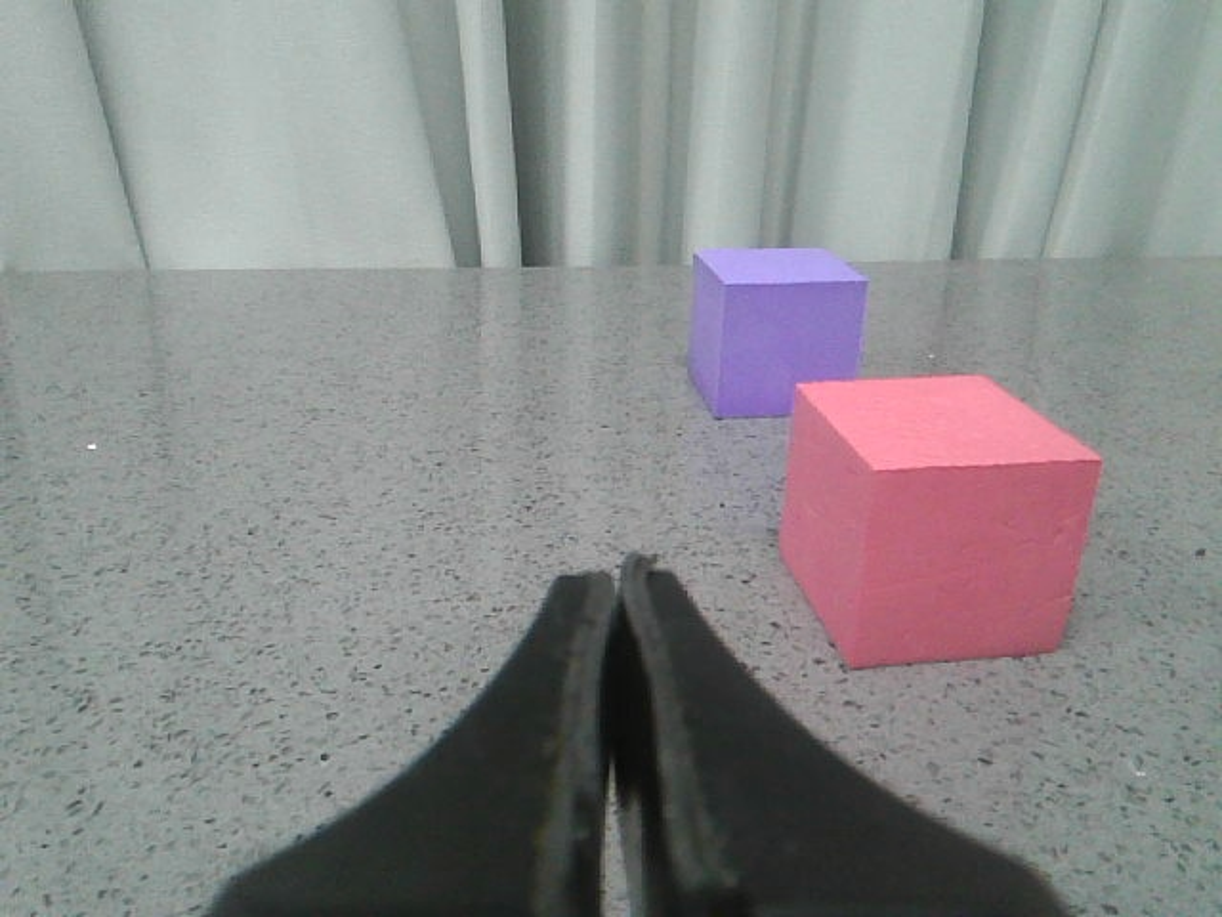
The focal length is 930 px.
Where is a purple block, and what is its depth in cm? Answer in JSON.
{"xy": [778, 314], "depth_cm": 38.4}
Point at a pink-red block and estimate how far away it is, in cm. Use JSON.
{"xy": [936, 516], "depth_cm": 23.2}
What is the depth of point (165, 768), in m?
0.212
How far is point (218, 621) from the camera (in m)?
0.262
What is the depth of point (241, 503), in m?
0.325
